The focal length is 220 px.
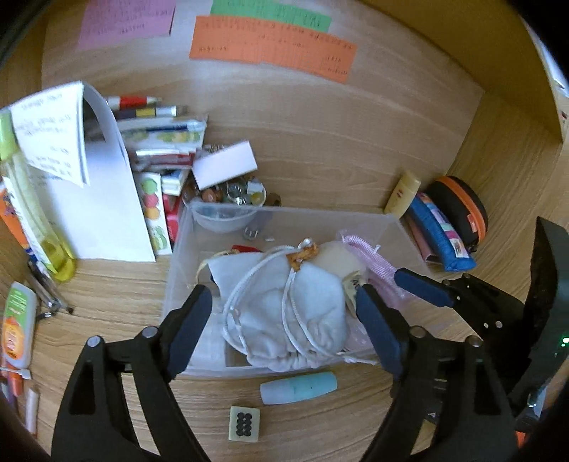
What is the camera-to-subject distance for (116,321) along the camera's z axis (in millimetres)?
165

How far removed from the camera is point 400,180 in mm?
365

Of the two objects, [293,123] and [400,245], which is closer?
[400,245]

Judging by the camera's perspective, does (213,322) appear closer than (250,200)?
Yes

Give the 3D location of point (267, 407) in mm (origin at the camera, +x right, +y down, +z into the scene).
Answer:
(-16, 159, 150)

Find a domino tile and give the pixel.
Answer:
(243,422)

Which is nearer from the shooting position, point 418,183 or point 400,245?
point 400,245

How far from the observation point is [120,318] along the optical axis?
16.8 centimetres

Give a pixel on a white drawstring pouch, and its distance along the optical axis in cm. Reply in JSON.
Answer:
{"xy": [288, 305], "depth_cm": 11.6}

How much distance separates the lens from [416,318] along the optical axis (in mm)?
248

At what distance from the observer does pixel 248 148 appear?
0.734 feet

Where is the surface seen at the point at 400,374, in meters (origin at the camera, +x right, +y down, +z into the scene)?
(0.039, 0.049, 0.055)

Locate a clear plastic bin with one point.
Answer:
(285, 220)

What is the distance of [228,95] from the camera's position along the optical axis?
23.2cm

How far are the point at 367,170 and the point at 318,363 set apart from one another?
333 millimetres

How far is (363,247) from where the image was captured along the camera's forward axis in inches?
8.91

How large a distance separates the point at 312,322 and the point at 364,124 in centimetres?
30.2

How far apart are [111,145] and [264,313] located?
0.167 m

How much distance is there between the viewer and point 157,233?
0.712ft

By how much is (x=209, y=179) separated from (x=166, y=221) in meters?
0.068

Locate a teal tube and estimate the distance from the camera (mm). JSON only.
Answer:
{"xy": [298, 387], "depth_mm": 158}
